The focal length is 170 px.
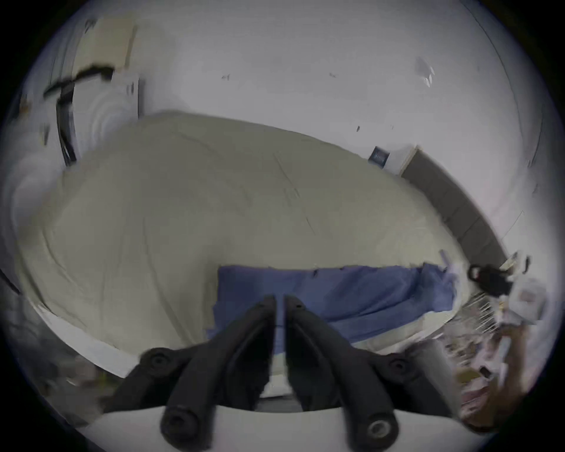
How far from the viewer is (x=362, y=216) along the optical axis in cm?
48.1

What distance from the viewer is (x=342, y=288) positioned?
0.29 m

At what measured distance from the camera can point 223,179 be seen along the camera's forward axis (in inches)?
14.74

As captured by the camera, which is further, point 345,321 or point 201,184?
point 201,184

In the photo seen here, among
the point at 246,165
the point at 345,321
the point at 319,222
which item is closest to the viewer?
the point at 345,321

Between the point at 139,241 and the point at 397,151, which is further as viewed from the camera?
the point at 397,151

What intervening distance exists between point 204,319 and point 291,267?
161 mm

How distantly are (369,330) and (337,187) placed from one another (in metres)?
0.45

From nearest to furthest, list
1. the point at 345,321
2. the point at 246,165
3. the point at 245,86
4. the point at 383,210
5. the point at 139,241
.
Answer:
the point at 139,241
the point at 345,321
the point at 246,165
the point at 383,210
the point at 245,86

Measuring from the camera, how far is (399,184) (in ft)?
3.17

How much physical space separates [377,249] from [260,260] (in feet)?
1.04

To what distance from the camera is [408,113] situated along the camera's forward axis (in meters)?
0.88

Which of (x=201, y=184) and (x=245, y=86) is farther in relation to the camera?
(x=245, y=86)

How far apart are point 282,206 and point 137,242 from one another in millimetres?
303

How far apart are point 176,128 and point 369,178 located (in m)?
0.94

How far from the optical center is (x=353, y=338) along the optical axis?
23.2cm

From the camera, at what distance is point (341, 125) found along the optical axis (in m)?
1.01

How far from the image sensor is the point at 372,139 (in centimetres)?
108.4

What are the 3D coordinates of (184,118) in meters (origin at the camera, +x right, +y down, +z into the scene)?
(-0.508, -0.563, 0.648)

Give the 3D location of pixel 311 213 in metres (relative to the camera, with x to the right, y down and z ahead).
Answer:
(0.070, -0.032, 0.398)

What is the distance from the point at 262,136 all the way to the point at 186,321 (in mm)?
747

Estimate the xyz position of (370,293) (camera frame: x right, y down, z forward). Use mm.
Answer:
(179, 137, 296)

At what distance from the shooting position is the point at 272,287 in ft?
0.80
